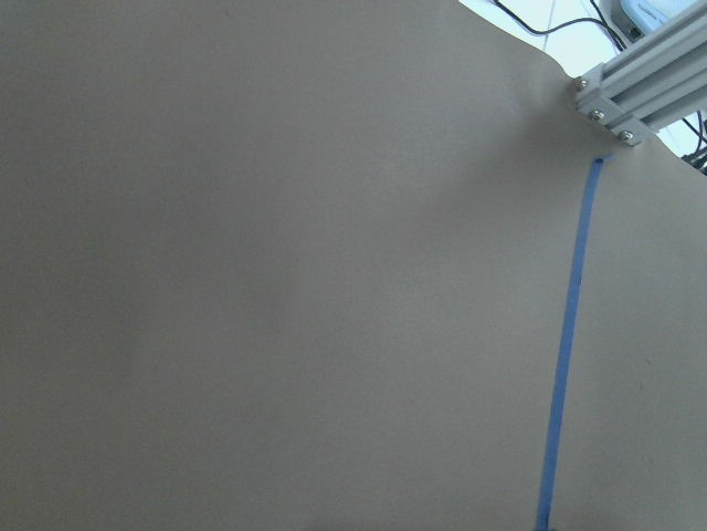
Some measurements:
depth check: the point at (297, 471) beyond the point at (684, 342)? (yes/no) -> No
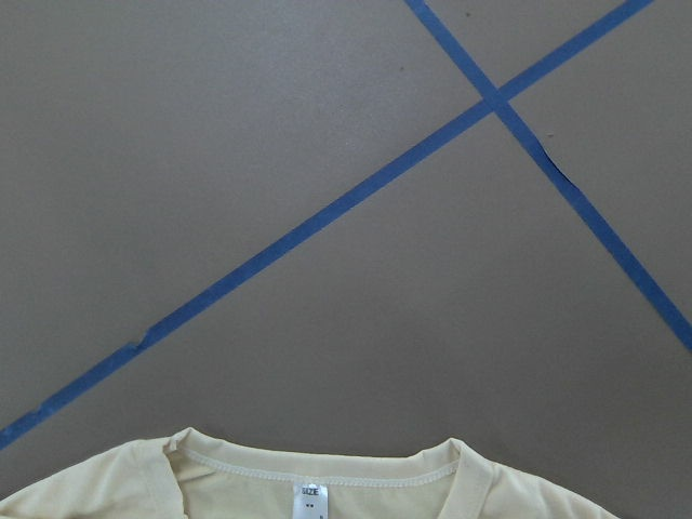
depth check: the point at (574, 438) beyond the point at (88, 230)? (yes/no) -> No
